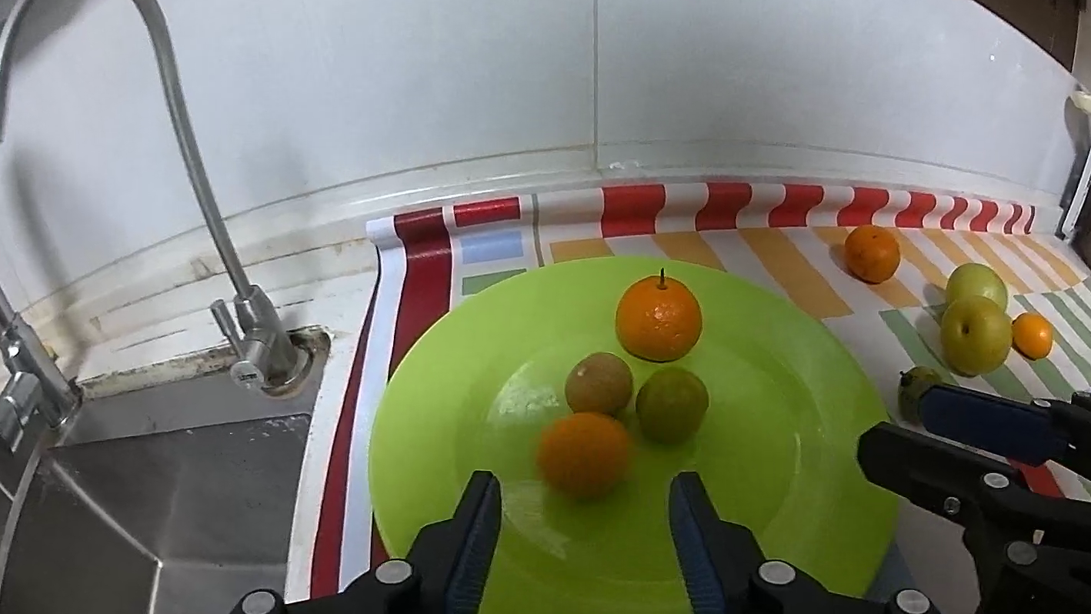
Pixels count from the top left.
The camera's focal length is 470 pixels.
What's the z-distance of the brown fruit from the camera?
Close to 0.187 m.
Compute the depth of the tangerine in camera coordinates.
Close to 0.208 m.
check: width of the green tomato < 0.014 m?
No.
What's the distance to the green plate from the camera position?
The green plate sits about 0.181 m away.
Camera-to-green tomato range?
The depth is 0.182 m.
